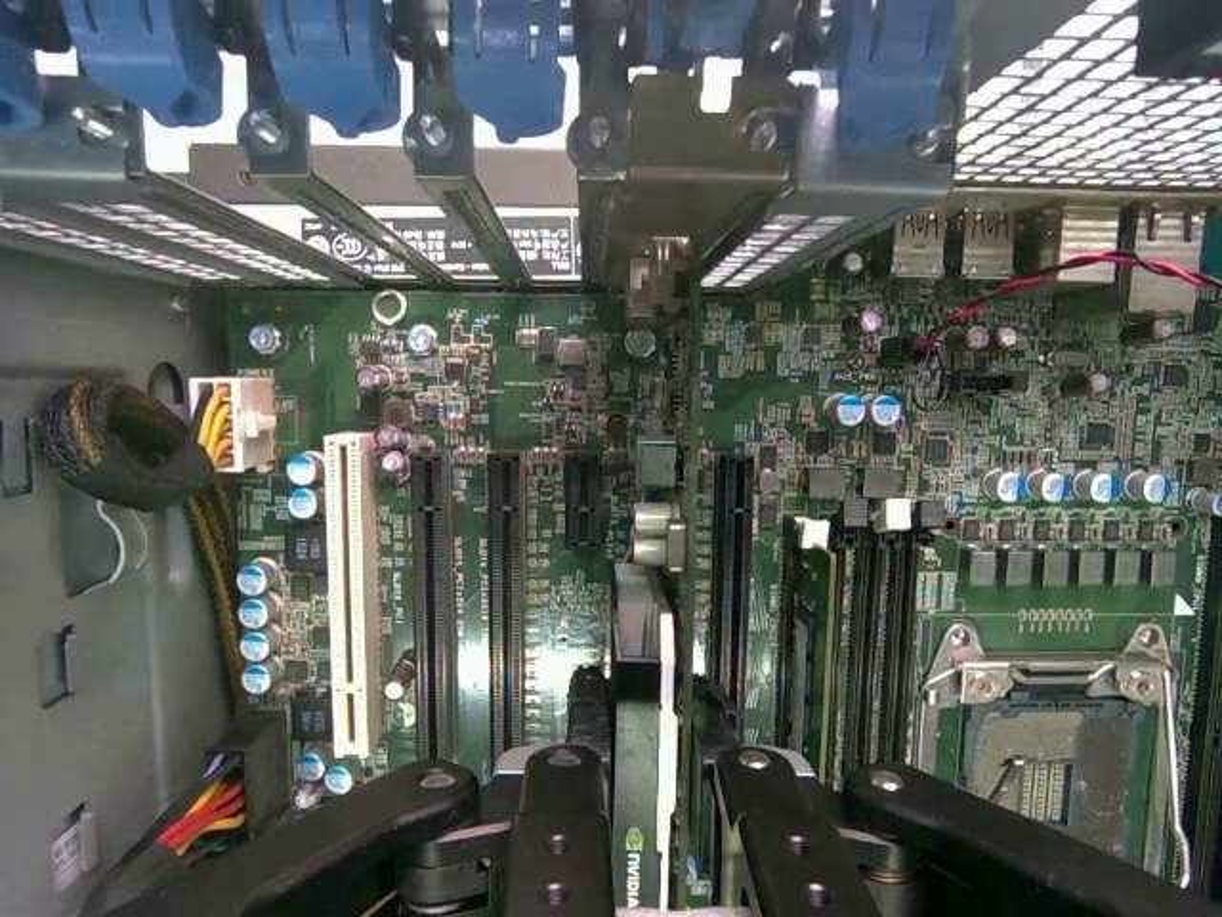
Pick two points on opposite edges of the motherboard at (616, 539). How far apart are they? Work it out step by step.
True span ≈ 27.4 cm
Endpoints: (238, 509), (1203, 588)
Apparent span = √((1203 − 238)² + (588 − 509)²) = 968 px
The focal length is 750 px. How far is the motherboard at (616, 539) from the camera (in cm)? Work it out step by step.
Distance from the camera = focal length × true span / apparent span = 750 × 27.4 / 968 = 21.2 cm
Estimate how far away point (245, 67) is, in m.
0.09
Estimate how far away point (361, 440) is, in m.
0.19
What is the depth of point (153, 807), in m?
0.18
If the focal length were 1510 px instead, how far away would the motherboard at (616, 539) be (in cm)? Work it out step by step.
Distance from the camera = focal length × true span / apparent span = 1510 × 27.4 / 968 = 42.7 cm
